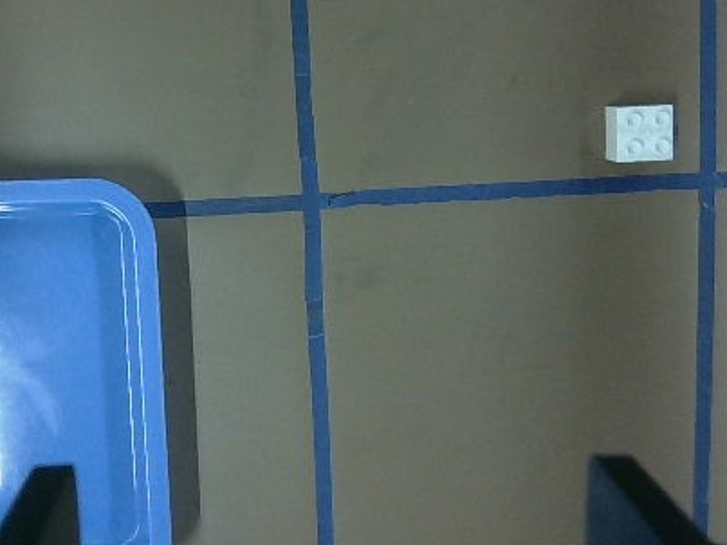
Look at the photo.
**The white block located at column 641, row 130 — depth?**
Close to 48.0 centimeters.

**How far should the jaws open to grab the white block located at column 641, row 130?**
Close to 3.7 centimeters.

